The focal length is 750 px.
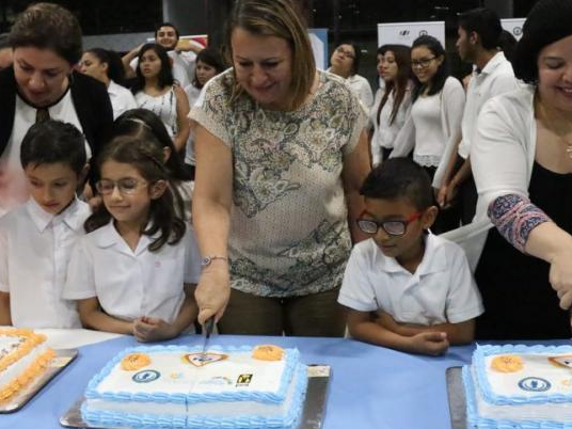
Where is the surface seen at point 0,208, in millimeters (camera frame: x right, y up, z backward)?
(-795, 16, -2074)

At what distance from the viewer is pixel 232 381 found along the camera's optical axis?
1257mm

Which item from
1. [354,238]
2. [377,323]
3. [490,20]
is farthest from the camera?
[490,20]

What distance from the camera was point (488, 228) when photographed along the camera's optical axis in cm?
163

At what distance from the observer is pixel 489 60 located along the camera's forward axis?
366cm

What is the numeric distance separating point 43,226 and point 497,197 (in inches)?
45.1

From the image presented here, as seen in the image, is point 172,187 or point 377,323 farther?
point 172,187

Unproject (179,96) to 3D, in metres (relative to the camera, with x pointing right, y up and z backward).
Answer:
(-0.69, 0.77, -4.89)

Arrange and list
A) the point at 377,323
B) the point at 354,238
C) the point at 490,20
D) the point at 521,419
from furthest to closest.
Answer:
the point at 490,20
the point at 354,238
the point at 377,323
the point at 521,419

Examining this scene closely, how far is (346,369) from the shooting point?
1459 mm

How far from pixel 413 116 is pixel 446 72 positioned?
0.35 m

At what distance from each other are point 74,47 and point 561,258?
1.27 meters

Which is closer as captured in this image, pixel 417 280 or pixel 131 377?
pixel 131 377

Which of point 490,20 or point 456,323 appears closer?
point 456,323

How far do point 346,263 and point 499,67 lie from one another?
77.6 inches

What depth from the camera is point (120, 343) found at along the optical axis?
1669mm

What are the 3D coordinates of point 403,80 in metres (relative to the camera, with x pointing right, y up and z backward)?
(0.82, 0.93, -5.22)

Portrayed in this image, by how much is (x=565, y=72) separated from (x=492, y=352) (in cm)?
55

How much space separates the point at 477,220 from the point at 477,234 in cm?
3

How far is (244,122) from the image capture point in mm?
1734

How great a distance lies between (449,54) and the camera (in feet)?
23.6

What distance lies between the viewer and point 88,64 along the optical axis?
4.58 m

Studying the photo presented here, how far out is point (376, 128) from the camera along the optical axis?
17.9 feet
